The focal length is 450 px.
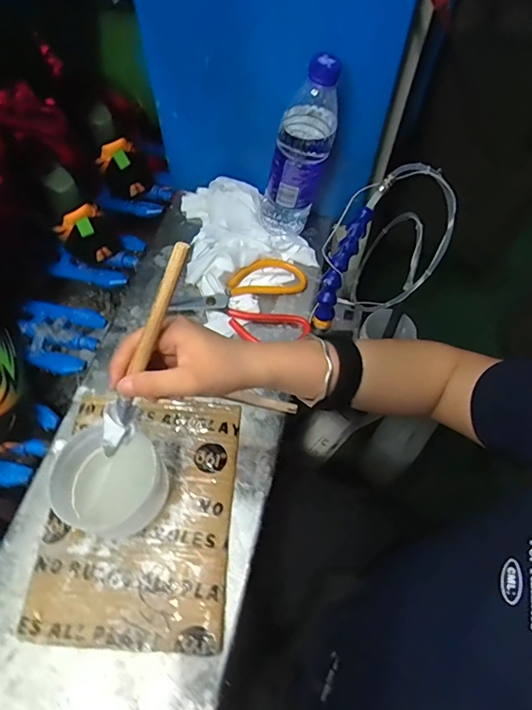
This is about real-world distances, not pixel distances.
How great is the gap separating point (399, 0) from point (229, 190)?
0.294m

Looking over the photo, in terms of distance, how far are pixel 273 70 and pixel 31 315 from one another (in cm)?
44.2

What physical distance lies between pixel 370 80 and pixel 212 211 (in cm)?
26.7

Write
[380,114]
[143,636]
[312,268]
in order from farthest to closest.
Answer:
[312,268], [380,114], [143,636]

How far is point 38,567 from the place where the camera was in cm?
42.3

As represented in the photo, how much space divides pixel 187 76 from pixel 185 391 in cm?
41.0

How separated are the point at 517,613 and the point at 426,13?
0.520 metres

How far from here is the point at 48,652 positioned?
0.397 metres

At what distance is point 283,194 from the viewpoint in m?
0.568

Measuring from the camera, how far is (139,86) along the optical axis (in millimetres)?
599

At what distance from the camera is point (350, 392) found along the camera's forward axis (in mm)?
405

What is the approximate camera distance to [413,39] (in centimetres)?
48.6

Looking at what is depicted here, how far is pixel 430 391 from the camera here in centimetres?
41.0

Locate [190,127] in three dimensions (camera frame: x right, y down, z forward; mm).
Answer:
(-98, -296, 589)

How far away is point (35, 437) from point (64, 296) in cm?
30.9

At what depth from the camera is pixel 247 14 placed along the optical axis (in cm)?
46.3

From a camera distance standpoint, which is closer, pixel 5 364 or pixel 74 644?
pixel 74 644

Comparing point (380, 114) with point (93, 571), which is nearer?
point (93, 571)

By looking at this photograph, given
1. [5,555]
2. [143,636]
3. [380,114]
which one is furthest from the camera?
[380,114]

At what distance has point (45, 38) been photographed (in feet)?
1.955

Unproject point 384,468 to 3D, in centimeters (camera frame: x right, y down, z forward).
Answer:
(30.4, 29.0, 115.6)

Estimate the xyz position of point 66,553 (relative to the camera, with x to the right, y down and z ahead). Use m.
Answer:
(-0.190, 0.189, 0.429)

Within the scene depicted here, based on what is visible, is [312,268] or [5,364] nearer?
[5,364]
